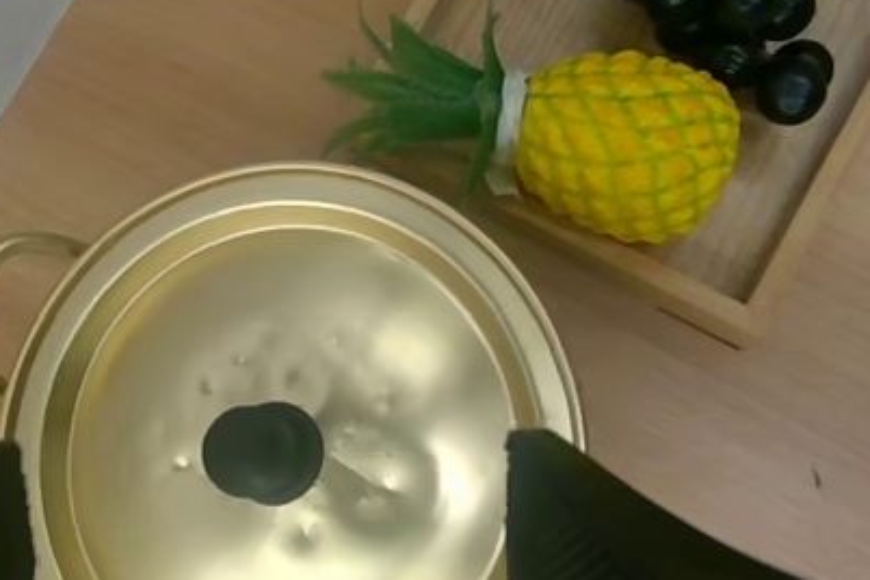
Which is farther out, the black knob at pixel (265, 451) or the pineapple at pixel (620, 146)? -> pineapple
